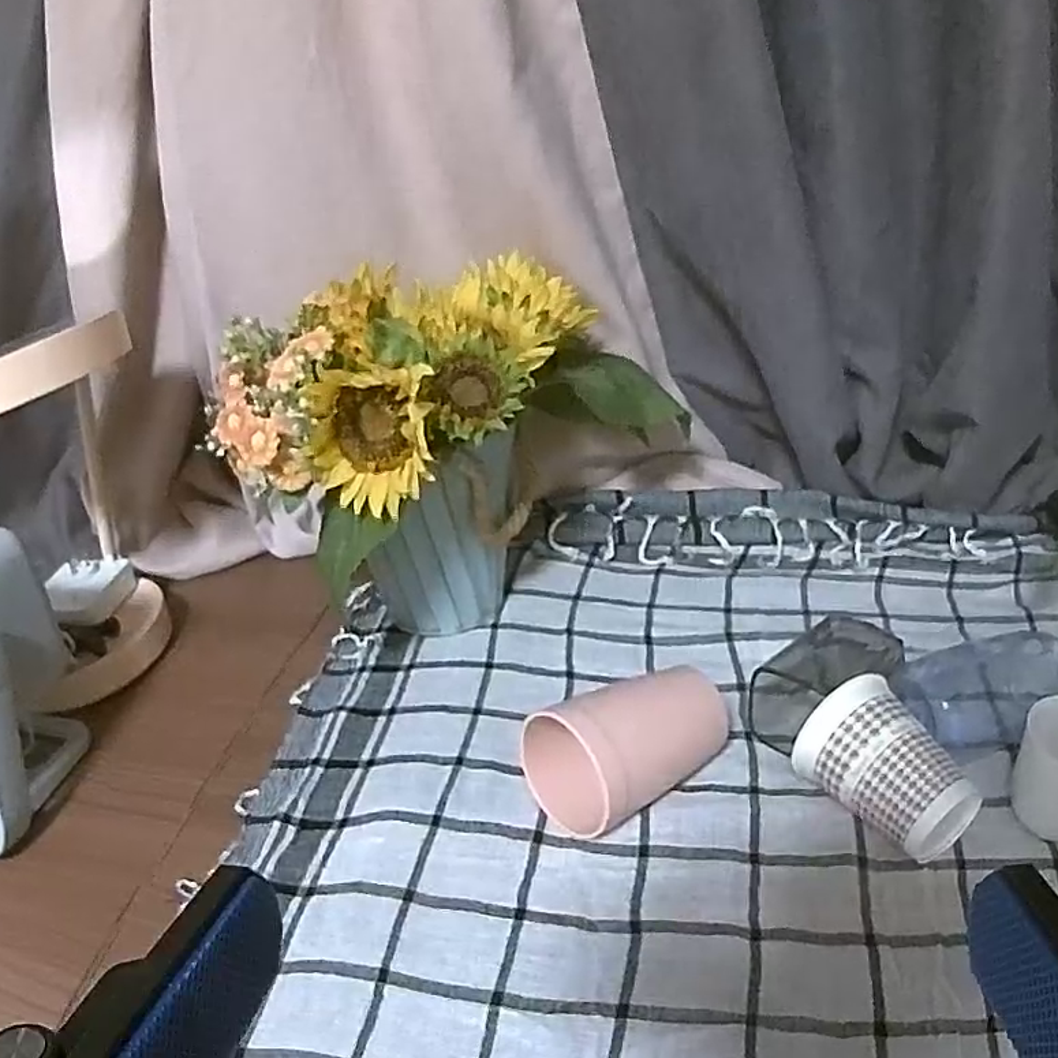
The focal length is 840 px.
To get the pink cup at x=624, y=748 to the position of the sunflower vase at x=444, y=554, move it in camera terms 12.8 cm left, 11.5 cm up and 16.1 cm forward.
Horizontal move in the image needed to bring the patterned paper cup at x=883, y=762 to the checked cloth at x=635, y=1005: left.
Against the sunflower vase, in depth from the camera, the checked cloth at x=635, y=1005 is closer.
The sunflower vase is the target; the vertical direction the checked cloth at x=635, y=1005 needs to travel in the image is up.
